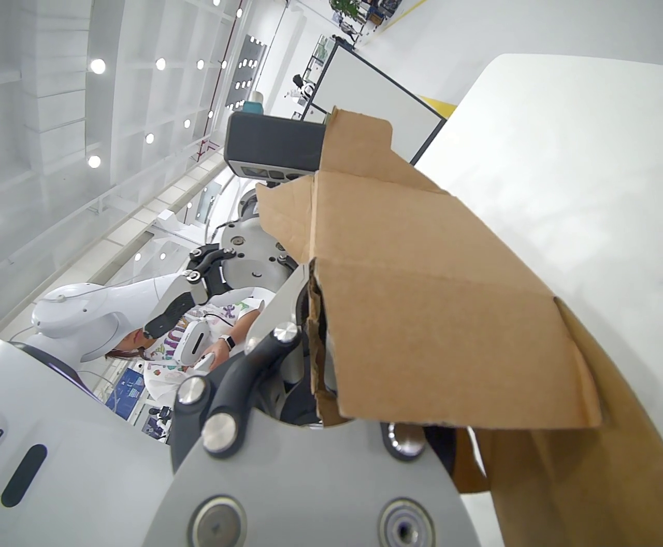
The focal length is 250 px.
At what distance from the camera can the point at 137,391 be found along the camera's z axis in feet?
12.307

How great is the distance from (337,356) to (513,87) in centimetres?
44.4

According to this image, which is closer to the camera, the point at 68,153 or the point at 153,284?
the point at 153,284

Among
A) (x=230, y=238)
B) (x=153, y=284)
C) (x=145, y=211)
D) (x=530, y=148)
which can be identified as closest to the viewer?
(x=230, y=238)

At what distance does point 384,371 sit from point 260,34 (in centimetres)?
751.2

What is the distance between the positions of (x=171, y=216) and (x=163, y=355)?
5481 mm

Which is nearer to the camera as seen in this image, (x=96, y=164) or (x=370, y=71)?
(x=370, y=71)

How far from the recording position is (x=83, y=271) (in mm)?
4226

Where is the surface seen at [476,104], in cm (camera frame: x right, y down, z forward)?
(24.4, -24.8, 37.8)

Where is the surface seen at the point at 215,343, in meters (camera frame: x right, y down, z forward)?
(-0.374, 0.289, 0.834)

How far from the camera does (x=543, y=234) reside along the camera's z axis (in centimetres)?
22.1

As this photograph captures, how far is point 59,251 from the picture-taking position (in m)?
3.898

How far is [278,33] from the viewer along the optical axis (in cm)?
516.6

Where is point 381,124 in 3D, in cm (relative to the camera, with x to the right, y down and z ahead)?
(2.9, -7.0, 12.7)

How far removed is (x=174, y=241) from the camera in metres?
5.323

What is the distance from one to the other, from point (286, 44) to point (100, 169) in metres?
4.534

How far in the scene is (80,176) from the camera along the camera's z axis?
3923mm

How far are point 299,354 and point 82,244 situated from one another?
6.166 metres

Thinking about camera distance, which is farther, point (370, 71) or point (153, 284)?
point (370, 71)

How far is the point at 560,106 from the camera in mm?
242

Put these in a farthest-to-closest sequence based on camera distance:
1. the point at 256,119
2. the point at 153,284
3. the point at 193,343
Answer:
1. the point at 193,343
2. the point at 153,284
3. the point at 256,119

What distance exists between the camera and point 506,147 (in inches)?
11.61

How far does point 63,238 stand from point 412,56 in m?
5.790
